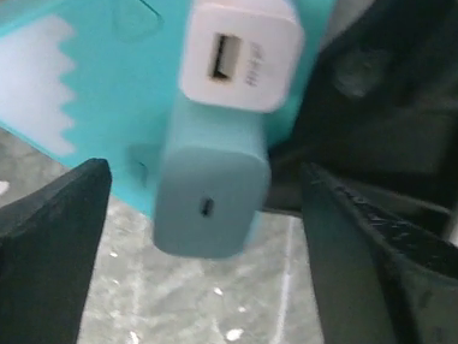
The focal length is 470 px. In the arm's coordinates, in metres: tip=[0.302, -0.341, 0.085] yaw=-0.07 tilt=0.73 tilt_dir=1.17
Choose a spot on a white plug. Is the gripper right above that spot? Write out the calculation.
White plug: pixel (243, 45)
Going straight down, the gripper lands at: (226, 176)
Error right in the picture ≈ -0.006 m (measured in the arm's xy plane; from this camera angle, the point appears right of the landing spot)
Error up in the picture ≈ 0.042 m
Picture right, in the arm's axes = (cos(yaw), sin(yaw)) = (cos(-0.07), sin(-0.07)) = (0.998, -0.070)
Picture up, in the arm's axes = (-sin(yaw), cos(yaw)) = (0.070, 0.998)
Move = error right × picture right + error up × picture up = -0.006 × (0.998, -0.070) + 0.042 × (0.070, 0.998) = (-0.003, 0.042) m
Target = tip + move = (0.302, -0.341) + (-0.003, 0.042) = (0.299, -0.299) m
Distance to move = √((-0.003)² + 0.042²) = 0.042 m
Lined up (within 0.02 m)? 0.042 ≥ 0.02, so no
